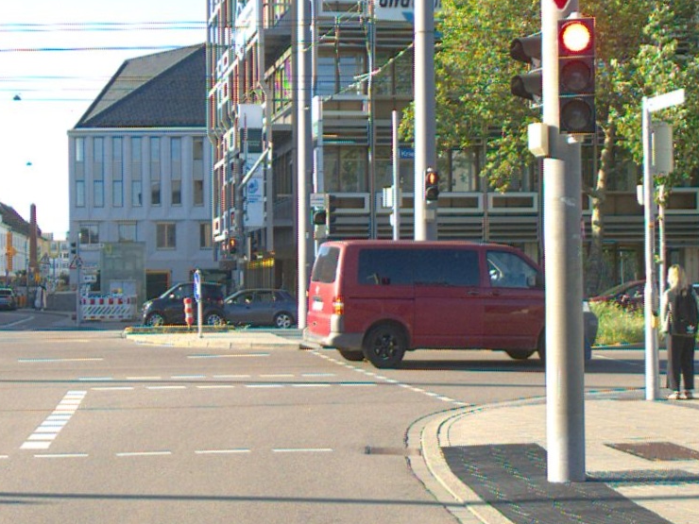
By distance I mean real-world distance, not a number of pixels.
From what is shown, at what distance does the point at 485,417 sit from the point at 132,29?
20058 mm

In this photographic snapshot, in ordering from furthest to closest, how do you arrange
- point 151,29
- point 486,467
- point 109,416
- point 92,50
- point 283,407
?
point 92,50, point 151,29, point 283,407, point 109,416, point 486,467

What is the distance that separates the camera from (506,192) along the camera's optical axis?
221 feet

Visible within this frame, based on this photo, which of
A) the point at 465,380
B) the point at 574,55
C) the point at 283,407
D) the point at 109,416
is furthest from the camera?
the point at 574,55

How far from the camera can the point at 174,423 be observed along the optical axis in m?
15.7

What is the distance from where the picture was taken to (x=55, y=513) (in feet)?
31.8

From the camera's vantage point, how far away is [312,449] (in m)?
13.3

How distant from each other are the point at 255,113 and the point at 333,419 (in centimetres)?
5167

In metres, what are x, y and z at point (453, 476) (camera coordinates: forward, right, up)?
(11.76, 0.80, -1.57)

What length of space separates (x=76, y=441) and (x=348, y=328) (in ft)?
35.7

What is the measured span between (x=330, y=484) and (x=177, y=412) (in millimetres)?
5940

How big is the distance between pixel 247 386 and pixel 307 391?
981mm

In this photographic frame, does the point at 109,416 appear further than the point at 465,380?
No

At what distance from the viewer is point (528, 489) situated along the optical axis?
36.3 feet

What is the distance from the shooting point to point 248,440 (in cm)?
1392

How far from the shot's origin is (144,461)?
1249 cm

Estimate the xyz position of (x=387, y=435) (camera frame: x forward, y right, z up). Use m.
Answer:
(14.45, 0.35, -1.57)

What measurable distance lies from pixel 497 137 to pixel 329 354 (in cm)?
4247

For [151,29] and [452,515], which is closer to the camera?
[452,515]

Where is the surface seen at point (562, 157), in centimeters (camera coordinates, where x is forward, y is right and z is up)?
(6911, 947, 445)

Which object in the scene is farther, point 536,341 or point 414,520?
point 536,341

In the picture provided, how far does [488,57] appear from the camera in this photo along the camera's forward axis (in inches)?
2334

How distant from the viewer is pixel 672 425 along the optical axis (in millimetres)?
15102
